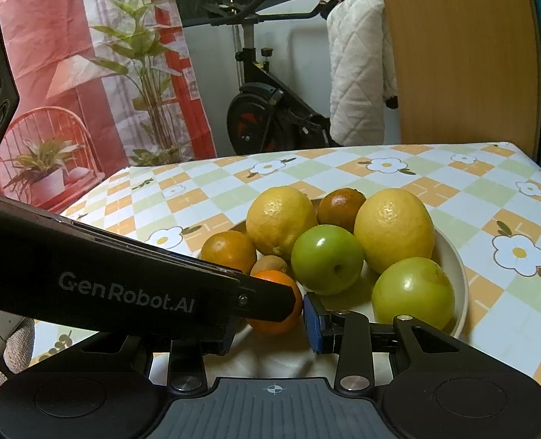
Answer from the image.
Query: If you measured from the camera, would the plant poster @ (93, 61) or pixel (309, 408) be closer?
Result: Pixel (309, 408)
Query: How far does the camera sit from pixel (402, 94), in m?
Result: Roughly 0.510 m
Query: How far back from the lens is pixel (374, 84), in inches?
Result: Roughly 26.0 in
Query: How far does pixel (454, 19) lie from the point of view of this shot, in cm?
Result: Roughly 33.5 cm
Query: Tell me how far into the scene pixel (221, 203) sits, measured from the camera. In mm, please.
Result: Roughly 361 mm
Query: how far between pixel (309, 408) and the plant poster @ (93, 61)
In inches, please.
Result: Roughly 45.2 in
